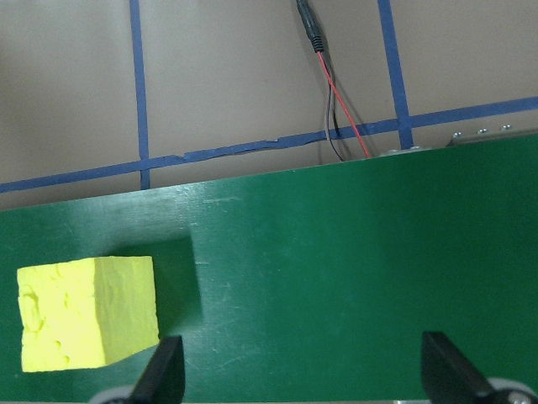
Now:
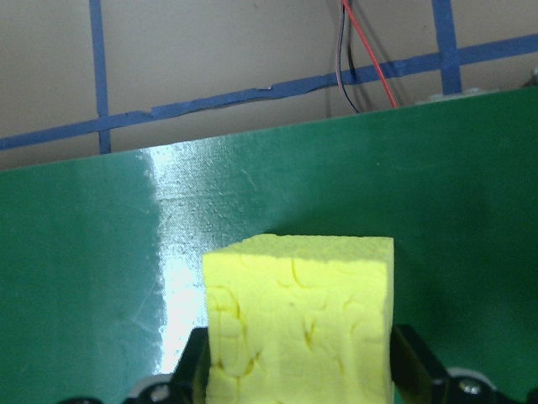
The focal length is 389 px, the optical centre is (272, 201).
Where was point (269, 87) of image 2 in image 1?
[276, 140]
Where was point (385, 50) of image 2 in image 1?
[359, 116]
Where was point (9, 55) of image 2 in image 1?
[64, 110]
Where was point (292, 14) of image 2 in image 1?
[292, 88]
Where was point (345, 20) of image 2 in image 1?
[331, 94]
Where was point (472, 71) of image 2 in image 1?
[420, 133]
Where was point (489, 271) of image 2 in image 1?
[429, 264]
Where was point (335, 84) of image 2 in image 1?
[325, 139]
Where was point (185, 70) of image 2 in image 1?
[211, 125]
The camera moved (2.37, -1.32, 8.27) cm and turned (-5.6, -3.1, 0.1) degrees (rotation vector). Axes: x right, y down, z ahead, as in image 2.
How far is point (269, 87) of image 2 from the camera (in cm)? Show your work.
Same point in image 1: (276, 140)
Lens distortion: small
With the camera's turn undone = (276, 140) rotated by (5.6, 3.1, -0.1) degrees = (297, 100)
Disparity in x = 297 - 269 = 28 px
Pixels from centre = 297 - 272 = 25 px
Depth = (focal length × move right - pixels from centre × move ahead) / disparity = (389 × 2.37 - 25 × 8.27) / 28 = (921.93 - 206.75) / 28 = 715.18 / 28 = 25.5 cm
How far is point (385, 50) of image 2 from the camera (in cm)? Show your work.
Same point in image 1: (359, 116)
Lens distortion: small
With the camera's turn undone = (359, 116) rotated by (5.6, 3.1, -0.1) degrees = (384, 73)
Disparity in y = 73 - 50 = 23 px
Pixels from centre = 73 - 201 = -128 px
Depth = (focal length × move down - pixels from centre × move ahead) / disparity = (389 × (-1.32) - (-128) × 8.27) / 23 = (-513.48 - (-1058.56)) / 23 = 545.08 / 23 = 23.7 cm
